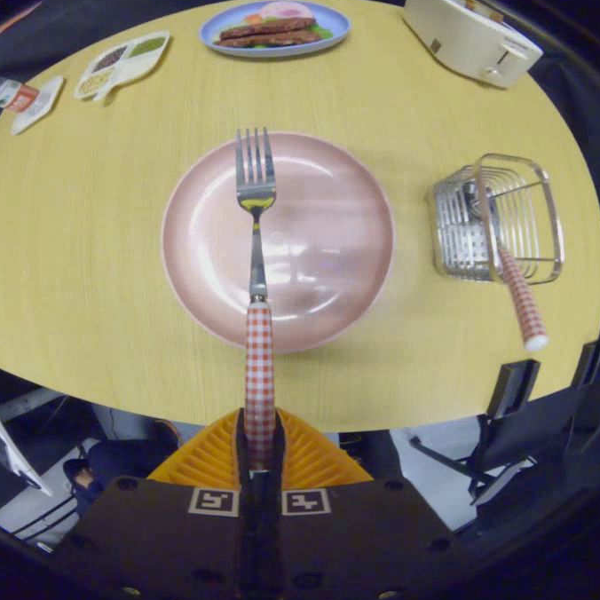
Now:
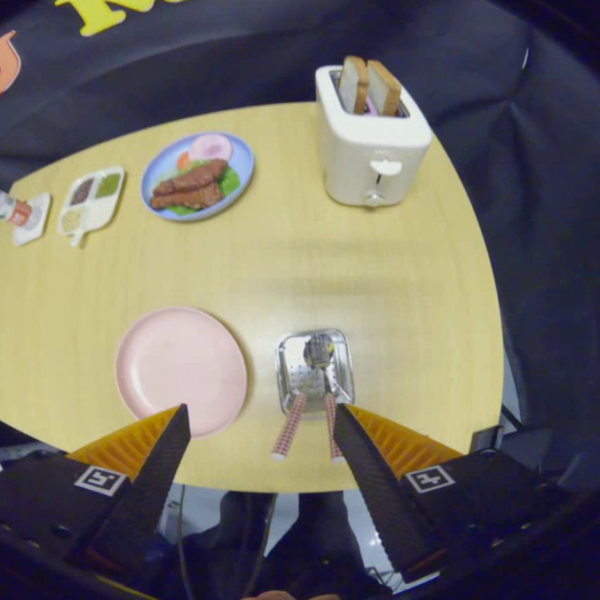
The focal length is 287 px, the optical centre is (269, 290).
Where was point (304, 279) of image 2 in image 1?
[438, 128]
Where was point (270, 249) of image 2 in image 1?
[390, 93]
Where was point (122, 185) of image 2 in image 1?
[168, 42]
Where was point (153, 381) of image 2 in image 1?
[226, 257]
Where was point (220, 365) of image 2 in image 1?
[345, 223]
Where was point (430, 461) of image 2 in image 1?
on the gripper
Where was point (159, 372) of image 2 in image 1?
[238, 241]
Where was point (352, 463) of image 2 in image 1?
on the gripper
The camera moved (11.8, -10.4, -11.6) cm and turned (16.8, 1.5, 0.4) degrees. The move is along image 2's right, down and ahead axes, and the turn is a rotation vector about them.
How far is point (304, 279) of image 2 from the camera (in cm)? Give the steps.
Match in image 1: (438, 128)
Lens distortion: too large to triangulate
Depth by eye ≈ 37.0 cm
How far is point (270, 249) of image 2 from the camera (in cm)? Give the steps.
Match in image 1: (390, 93)
Lens distortion: too large to triangulate
Depth by eye ≈ 38.6 cm
